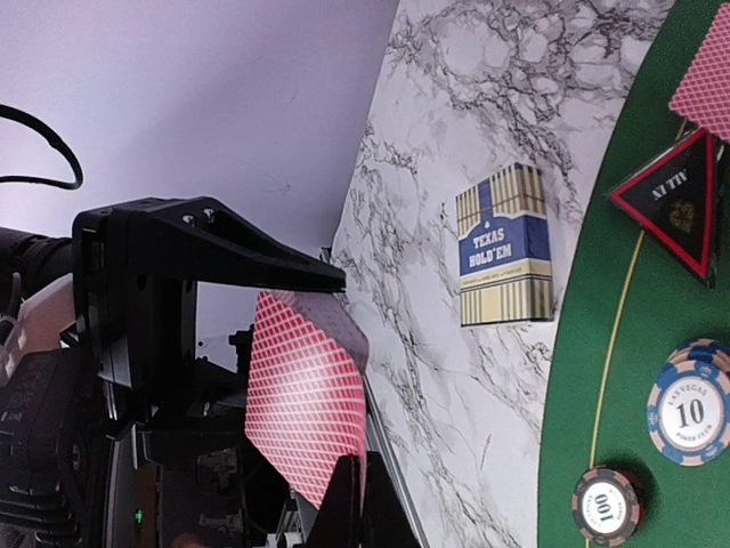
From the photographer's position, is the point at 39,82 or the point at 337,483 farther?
the point at 39,82

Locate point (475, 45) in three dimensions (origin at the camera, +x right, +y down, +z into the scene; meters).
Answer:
(0.097, -0.183, 0.273)

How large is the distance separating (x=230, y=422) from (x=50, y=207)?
0.592m

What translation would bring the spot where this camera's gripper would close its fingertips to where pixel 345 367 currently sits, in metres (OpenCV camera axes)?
(-0.004, -0.025, 0.013)

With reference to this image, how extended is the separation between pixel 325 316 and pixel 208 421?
3.02 inches

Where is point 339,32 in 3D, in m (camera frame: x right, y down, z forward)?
(-0.022, -0.321, 0.463)

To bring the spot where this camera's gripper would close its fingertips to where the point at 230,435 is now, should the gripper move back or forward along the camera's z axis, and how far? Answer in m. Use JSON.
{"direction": "forward", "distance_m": 0.055}

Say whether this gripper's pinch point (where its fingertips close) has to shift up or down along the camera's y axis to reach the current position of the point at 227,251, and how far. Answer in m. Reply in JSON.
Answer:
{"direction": "up", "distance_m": 0.058}

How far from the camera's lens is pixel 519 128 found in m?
0.230

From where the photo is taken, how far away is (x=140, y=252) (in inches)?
4.67

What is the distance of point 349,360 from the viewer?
106mm

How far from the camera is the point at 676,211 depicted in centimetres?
11.9

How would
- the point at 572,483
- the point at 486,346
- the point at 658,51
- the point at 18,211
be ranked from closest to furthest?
the point at 658,51 < the point at 572,483 < the point at 486,346 < the point at 18,211

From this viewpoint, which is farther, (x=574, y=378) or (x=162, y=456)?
(x=574, y=378)

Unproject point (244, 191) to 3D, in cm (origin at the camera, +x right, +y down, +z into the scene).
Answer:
(-17.0, -12.2, 57.7)

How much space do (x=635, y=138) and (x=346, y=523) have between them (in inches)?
7.55

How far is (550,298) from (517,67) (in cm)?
15.6

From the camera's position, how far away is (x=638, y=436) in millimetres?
133

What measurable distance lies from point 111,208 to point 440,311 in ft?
0.815

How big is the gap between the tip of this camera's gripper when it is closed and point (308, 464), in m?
0.027

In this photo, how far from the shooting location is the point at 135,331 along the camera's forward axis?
0.131 m

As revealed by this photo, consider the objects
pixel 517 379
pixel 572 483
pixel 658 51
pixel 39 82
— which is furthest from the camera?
pixel 39 82

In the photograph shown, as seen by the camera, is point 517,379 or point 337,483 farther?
point 517,379

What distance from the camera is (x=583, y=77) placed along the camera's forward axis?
0.176 meters

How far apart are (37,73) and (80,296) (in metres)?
0.519

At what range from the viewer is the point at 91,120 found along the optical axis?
448 mm

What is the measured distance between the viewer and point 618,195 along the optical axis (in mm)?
147
